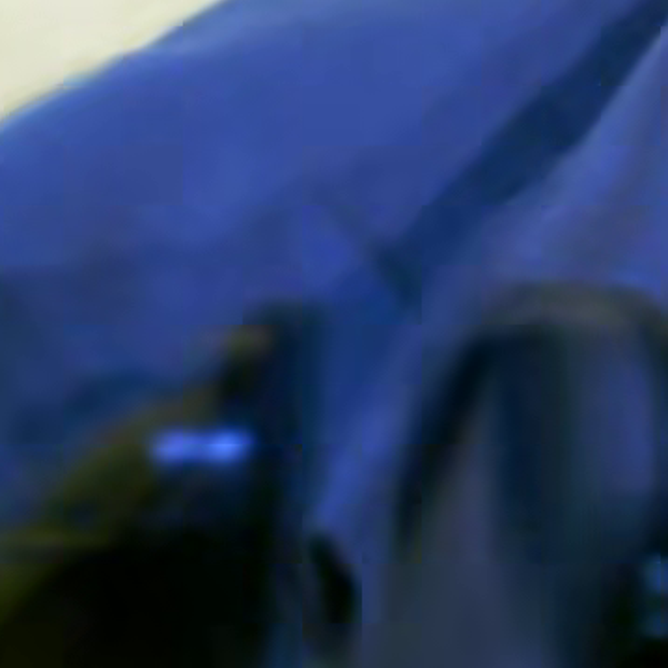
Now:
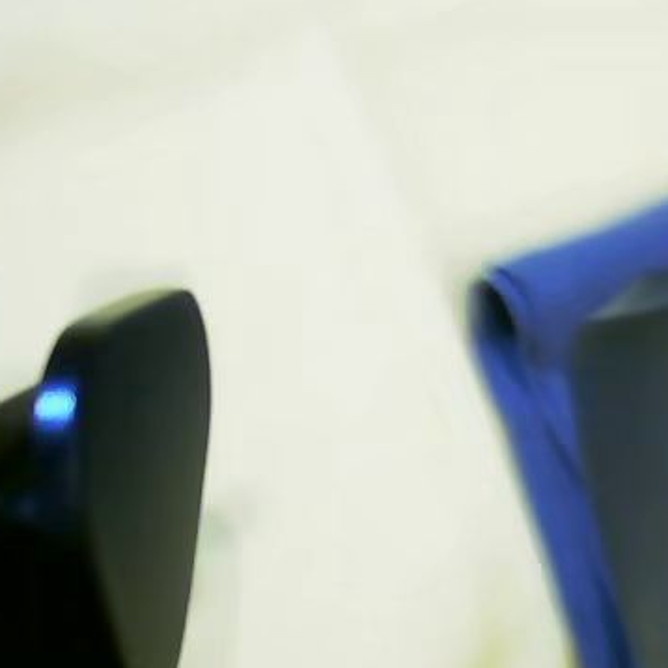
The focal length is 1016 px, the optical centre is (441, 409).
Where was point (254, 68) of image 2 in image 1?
out of view
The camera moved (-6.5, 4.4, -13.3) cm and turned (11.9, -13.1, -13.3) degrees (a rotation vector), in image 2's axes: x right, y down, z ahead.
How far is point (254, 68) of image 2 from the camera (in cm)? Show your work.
In image 1: out of view, so can't triangulate
Depth: about 29.1 cm
